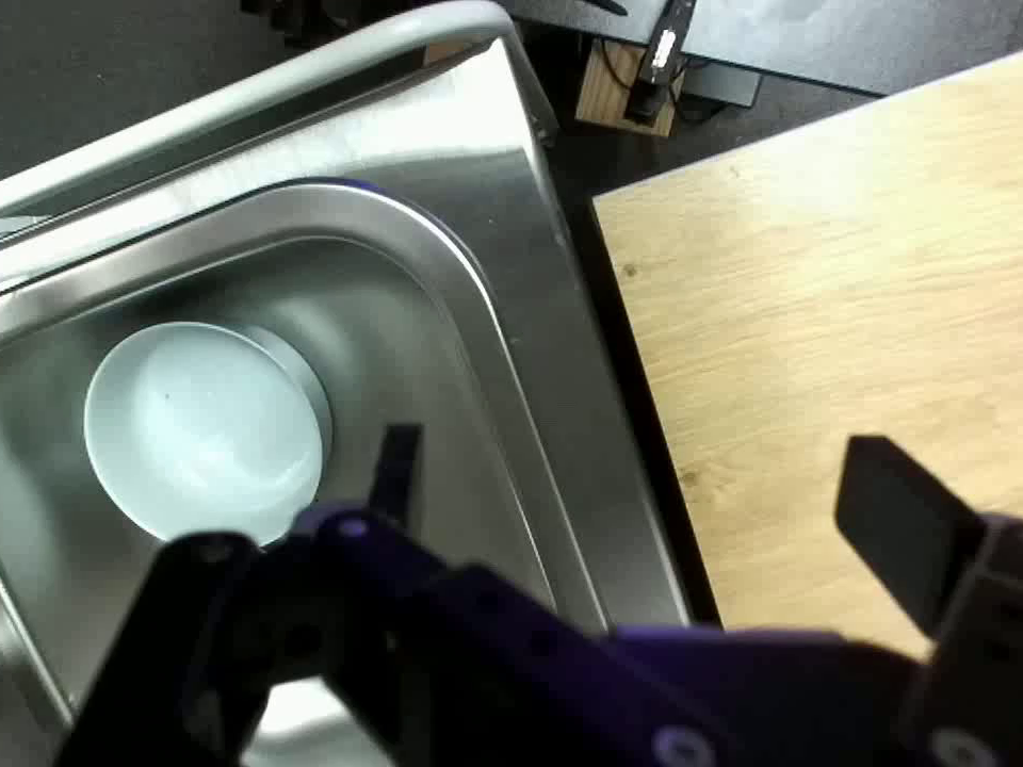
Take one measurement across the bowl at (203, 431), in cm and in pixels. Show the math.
True size ≈ 17.3 cm
Edge pixels: (83, 428), (327, 436)
Size in pixels = sqrt((327 - 83)^2 + (436 - 428)^2) = 244 px
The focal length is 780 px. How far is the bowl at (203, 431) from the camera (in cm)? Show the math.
Distance from the camera = focal length * true size / size in pixels = 780 * 17.3 / 244 = 55.3 cm
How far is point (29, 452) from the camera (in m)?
0.579
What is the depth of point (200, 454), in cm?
61.6
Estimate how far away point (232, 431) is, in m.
0.611
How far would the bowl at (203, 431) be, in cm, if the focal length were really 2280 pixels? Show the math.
Distance from the camera = focal length * true size / size in pixels = 2280 * 17.3 / 244 = 161.7 cm
